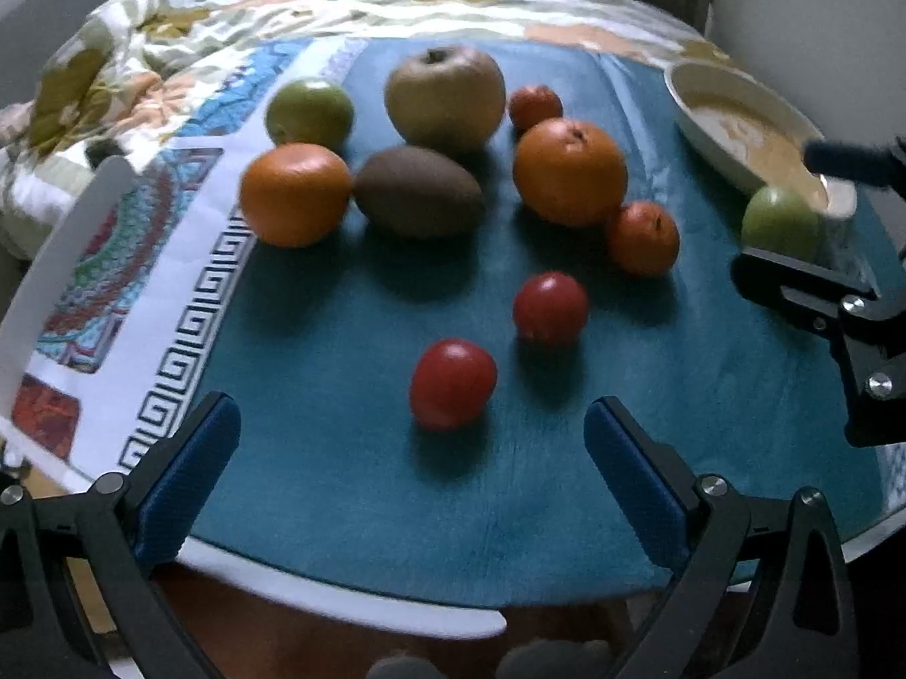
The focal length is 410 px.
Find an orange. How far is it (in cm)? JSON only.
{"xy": [296, 189], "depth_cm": 17.6}
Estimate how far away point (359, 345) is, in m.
0.176
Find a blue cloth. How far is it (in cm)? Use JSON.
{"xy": [500, 511], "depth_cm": 13.1}
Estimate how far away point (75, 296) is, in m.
0.194
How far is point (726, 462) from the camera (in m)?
0.127
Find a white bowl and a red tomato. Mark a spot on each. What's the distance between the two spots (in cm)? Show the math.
White bowl: at (689, 78), depth ~ 27.5 cm
Red tomato: at (455, 376), depth ~ 14.1 cm
Difference in the image plane ~ 31.7 cm
Depth difference = 27.5 - 14.1 = 13.4 cm
Straight-line distance = sqrt(difference in the image plane**2 + depth difference**2) = sqrt(31.7**2 + 13.4**2) = 34.4 cm
